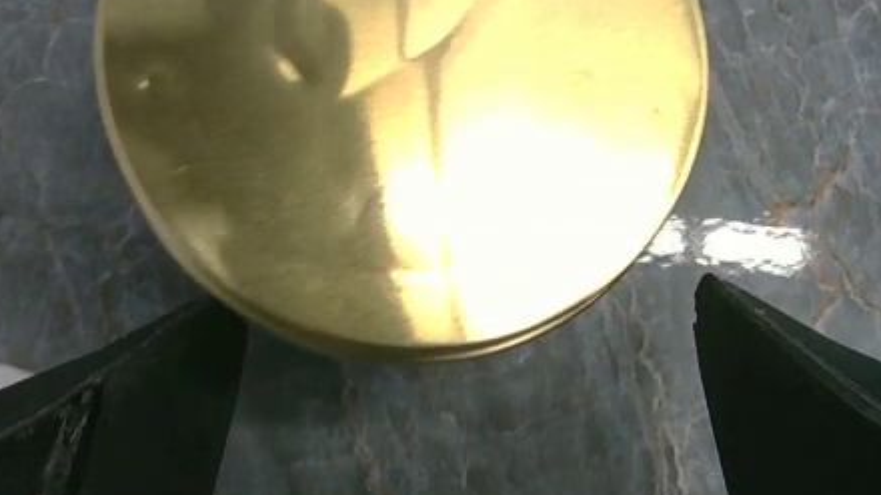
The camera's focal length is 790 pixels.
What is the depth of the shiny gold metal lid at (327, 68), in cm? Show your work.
True span: about 8.0 cm
Opposite edges: (97, 68), (705, 68)
Span in pixels = 705 - 97 = 608 px
Depth = focal length * true span / span in pixels = 790 * 8.0 / 608 = 10.4 cm
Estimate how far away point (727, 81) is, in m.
0.185
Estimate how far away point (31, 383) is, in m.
0.096
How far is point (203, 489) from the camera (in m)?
0.126
